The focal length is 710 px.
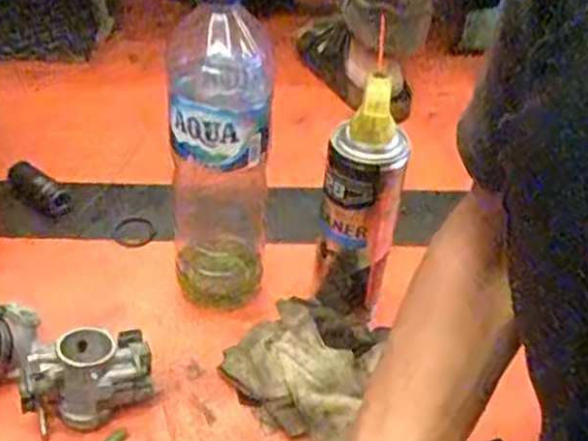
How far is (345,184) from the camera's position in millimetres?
568

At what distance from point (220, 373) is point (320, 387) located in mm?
96

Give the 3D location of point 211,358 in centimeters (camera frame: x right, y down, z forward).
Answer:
(-7.6, 12.7, 64.4)

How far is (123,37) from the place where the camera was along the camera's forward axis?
3.809 ft

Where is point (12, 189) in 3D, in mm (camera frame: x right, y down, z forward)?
(-313, -35, 764)

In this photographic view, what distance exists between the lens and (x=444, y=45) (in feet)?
3.444

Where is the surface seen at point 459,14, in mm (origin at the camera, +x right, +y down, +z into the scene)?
(238, -298, 1047)

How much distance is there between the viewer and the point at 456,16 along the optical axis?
1047 mm

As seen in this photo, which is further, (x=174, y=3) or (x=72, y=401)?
(x=174, y=3)

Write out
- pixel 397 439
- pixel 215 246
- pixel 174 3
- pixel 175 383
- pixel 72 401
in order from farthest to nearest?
pixel 174 3, pixel 215 246, pixel 175 383, pixel 72 401, pixel 397 439

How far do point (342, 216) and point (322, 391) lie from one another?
5.71 inches

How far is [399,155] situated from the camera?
1.852 feet

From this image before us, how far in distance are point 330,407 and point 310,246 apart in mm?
222

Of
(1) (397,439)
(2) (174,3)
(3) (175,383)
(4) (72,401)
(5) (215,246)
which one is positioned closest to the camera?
(1) (397,439)

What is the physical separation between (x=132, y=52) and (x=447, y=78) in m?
0.510

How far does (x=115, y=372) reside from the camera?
54.8 centimetres

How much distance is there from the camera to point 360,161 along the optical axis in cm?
56.3

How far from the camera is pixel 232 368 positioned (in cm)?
62.0

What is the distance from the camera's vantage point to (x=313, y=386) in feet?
1.916

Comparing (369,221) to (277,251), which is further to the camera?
(277,251)

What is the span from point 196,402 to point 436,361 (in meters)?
0.271

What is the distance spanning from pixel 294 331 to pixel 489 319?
217 millimetres

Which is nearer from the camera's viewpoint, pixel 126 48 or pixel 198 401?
pixel 198 401
